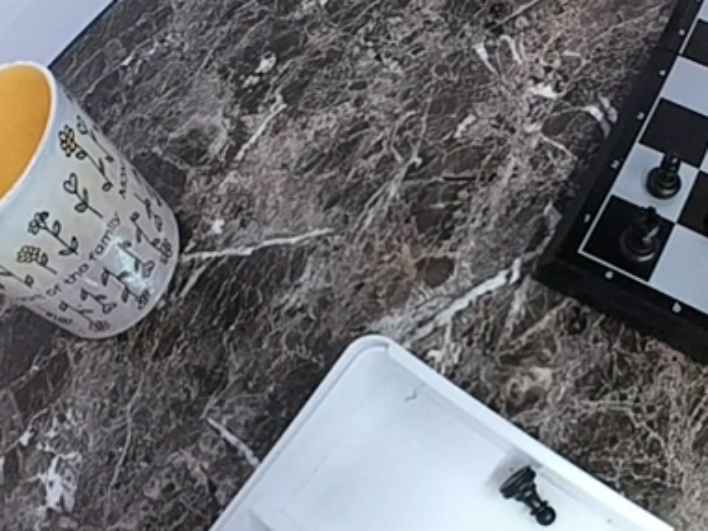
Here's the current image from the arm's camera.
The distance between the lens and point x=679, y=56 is two hundred eighty-four millimetres.
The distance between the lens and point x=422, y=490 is two hundred forty-five millimetres.
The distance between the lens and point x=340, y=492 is two hundred fifty-four millimetres.
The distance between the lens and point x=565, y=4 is three hundred thirty-five millimetres.
